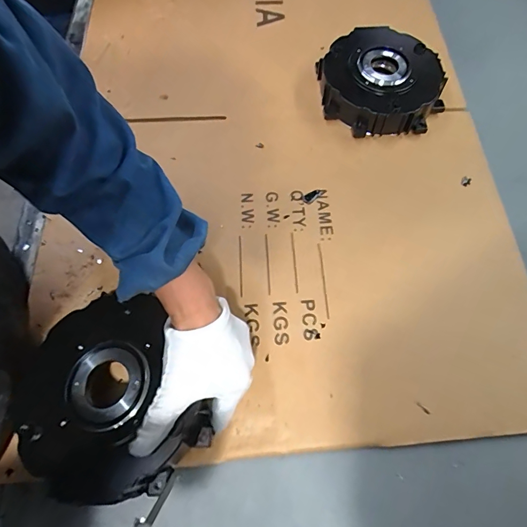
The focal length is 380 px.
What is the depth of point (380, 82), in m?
0.538
